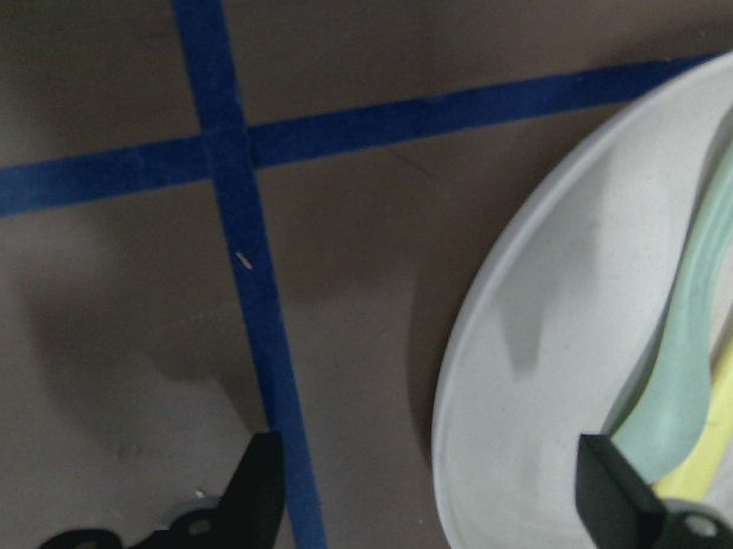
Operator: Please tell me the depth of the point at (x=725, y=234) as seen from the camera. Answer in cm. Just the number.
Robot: 18.1
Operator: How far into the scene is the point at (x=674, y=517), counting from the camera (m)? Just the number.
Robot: 0.108
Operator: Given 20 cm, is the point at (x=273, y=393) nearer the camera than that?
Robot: Yes
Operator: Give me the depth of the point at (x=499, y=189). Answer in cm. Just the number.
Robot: 16.6
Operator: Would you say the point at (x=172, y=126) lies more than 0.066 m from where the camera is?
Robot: Yes
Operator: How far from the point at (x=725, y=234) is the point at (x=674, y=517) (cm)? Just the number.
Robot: 11.2
